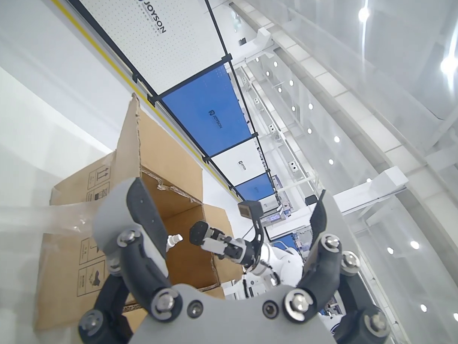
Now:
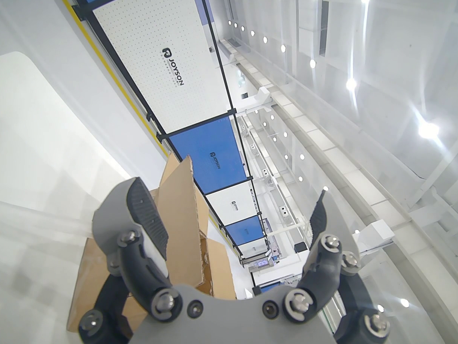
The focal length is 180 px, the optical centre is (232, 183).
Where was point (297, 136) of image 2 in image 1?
[304, 83]
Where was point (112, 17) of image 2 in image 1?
out of view
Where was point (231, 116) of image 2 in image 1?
[227, 66]
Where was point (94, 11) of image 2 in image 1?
out of view
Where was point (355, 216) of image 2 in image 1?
[367, 165]
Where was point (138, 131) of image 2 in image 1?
[126, 96]
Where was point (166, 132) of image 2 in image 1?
[158, 92]
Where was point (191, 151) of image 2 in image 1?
[189, 111]
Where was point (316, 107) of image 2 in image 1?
[324, 45]
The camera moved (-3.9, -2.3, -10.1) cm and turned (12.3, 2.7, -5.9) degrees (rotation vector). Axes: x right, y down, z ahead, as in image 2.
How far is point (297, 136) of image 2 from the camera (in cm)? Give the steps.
Match in image 1: (304, 83)
Lens distortion: small
Corrected for the turn = (304, 83) rotated by (-12.3, -2.7, 5.9) degrees = (296, 136)
Shift in x = 296 − 297 = -1 px, too small to triangulate
Depth by eye ≈ 686.9 cm
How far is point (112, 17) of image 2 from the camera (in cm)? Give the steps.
Match in image 1: out of view, so can't triangulate
Depth by eye ≈ 159.3 cm
